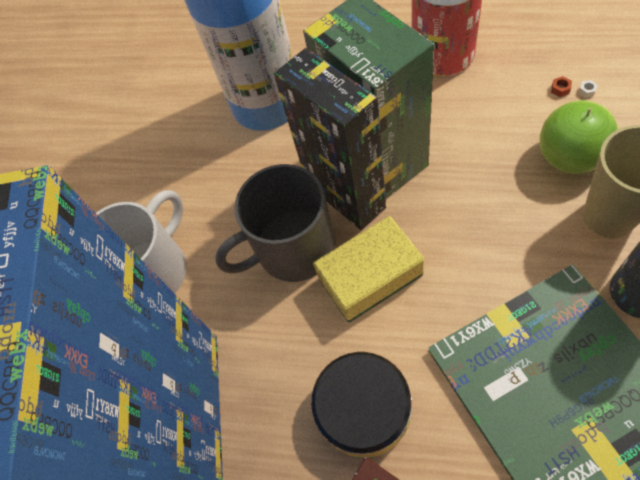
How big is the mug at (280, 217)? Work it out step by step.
Physical size ≈ 11.1 cm
Opposite edges: (272, 275), (288, 164)
Size in the image = sqrt((288 - 272)^2 + (275 - 164)^2) = 112 px
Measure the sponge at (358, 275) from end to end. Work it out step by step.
Physical size ≈ 9.0 cm
Opposite edges: (329, 294), (410, 242)
Size in the image = sqrt((410 - 329)^2 + (294 - 242)^2) = 96 px
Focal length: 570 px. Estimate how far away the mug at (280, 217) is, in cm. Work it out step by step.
Distance = focal length * physical size / size in the image = 570 * 11.1 / 112 = 56.5 cm
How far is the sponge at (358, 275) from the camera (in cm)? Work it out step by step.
Distance = focal length * physical size / size in the image = 570 * 9.0 / 96 = 53.4 cm
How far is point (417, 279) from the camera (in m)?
0.562
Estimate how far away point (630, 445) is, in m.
0.461
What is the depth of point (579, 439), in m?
0.469
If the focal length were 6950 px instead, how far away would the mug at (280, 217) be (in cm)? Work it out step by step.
Distance = focal length * physical size / size in the image = 6950 * 11.1 / 112 = 688.8 cm
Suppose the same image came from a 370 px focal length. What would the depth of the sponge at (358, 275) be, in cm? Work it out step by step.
Distance = focal length * physical size / size in the image = 370 * 9.0 / 96 = 34.7 cm
